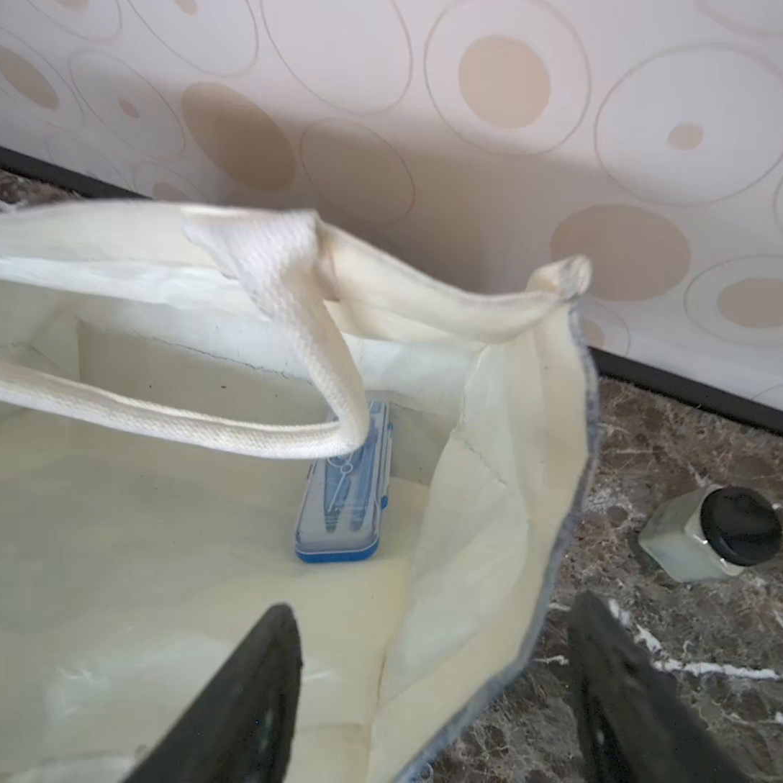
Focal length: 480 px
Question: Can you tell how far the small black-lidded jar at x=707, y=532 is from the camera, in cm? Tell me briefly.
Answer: Somewhere near 30cm.

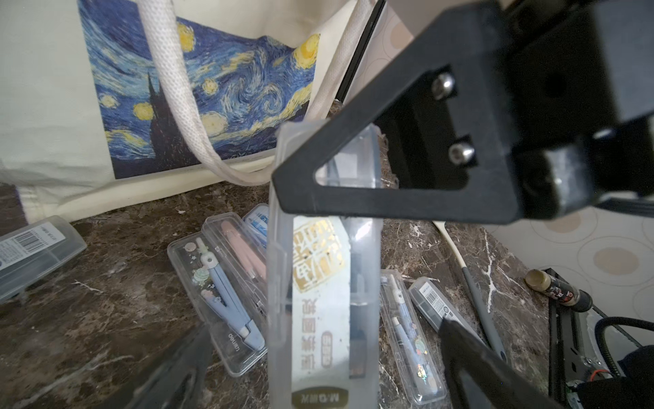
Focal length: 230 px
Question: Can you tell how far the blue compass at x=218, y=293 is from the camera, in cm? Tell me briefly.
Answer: Somewhere near 22cm.

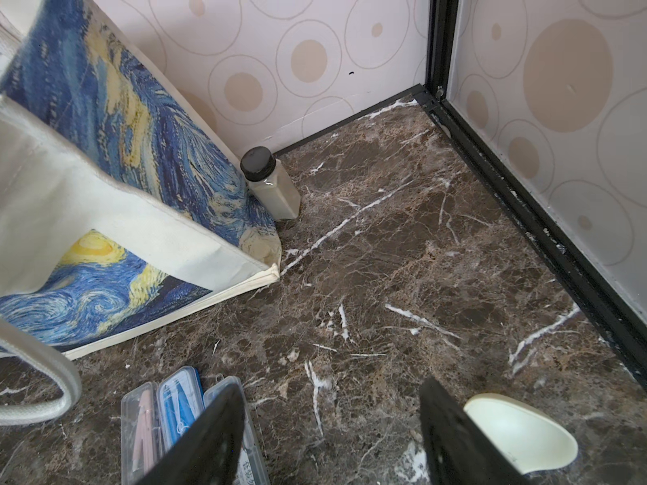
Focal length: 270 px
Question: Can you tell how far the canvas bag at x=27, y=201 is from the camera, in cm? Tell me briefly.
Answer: Somewhere near 15cm.

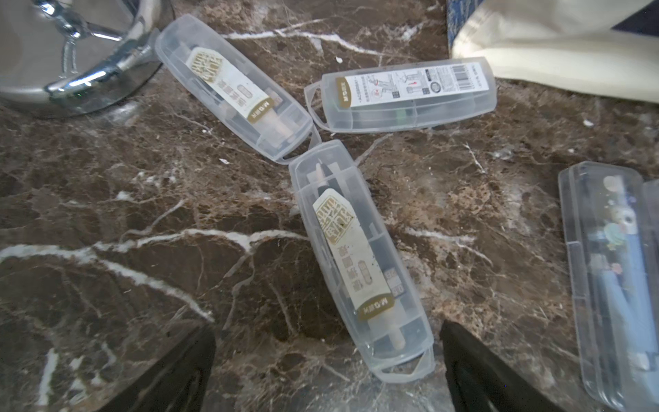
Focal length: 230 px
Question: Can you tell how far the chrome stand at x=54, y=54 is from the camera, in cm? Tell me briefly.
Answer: Somewhere near 16cm.

